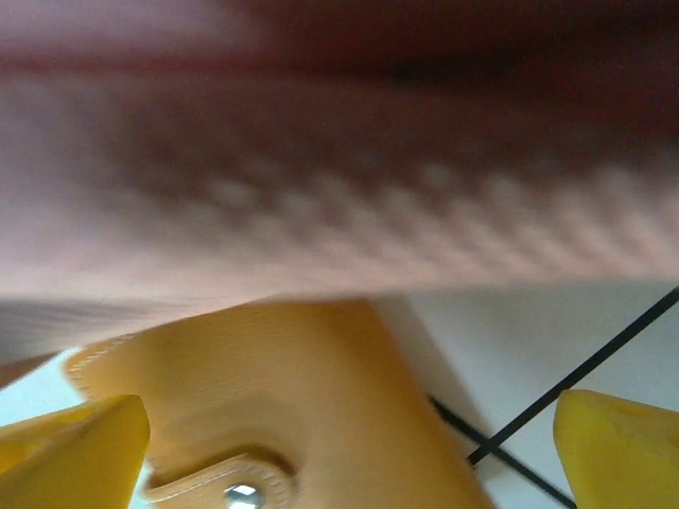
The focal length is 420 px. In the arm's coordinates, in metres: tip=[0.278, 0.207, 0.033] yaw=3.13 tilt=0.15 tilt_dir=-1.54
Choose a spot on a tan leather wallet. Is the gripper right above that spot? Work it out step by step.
Tan leather wallet: at (262, 395)
Spot straight below the gripper: (348, 387)
Offset right in the image ≈ -0.021 m
Offset up in the image ≈ -0.001 m
Image right, in the arm's axes = (cos(yaw), sin(yaw)) = (cos(3.13), sin(3.13)) = (-1.000, 0.012)
Image up, in the arm's axes = (-sin(yaw), cos(yaw)) = (-0.012, -1.000)
Move = offset right × image right + offset up × image up = -0.021 × (-1.000, 0.012) + (-0.001) × (-0.012, -1.000) = (0.021, 0.001) m
Target = tip + move = (0.278, 0.207) + (0.021, 0.001) = (0.299, 0.208) m
Length of the move = √(0.021² + 0.001²) = 0.021 m
Lined up (within 0.02 m)? 0.021 ≥ 0.02, so no
